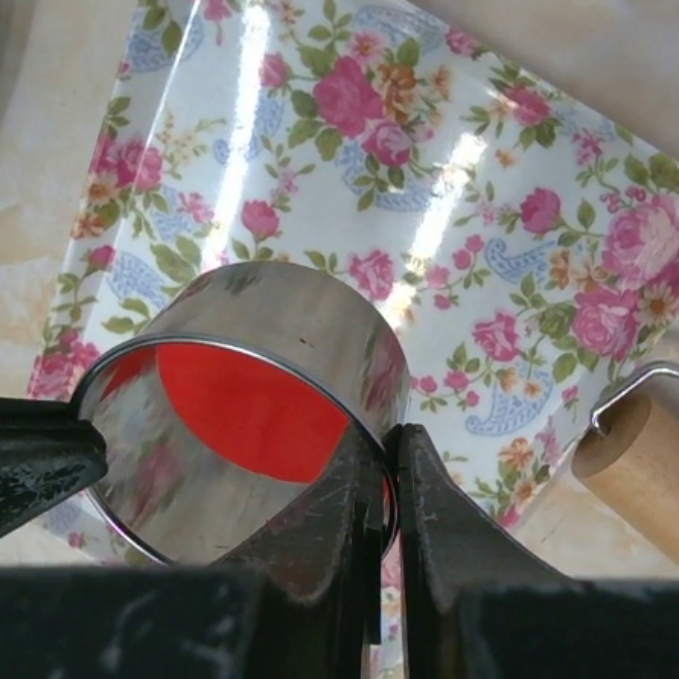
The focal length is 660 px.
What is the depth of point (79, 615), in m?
0.032
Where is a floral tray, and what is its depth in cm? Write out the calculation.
Position in the image: (329, 139)
Endpoints: (92, 157), (674, 317)
Size in the image = sqrt((674 - 92)^2 + (317 - 157)^2) = 604 px
Real size: about 22.2 cm
Depth = focal length * real size / size in the image = 660 * 22.2 / 604 = 24.3 cm
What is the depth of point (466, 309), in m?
0.252
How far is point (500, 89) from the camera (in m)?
0.220
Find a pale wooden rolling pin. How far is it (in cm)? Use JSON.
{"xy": [647, 466], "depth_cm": 22.2}
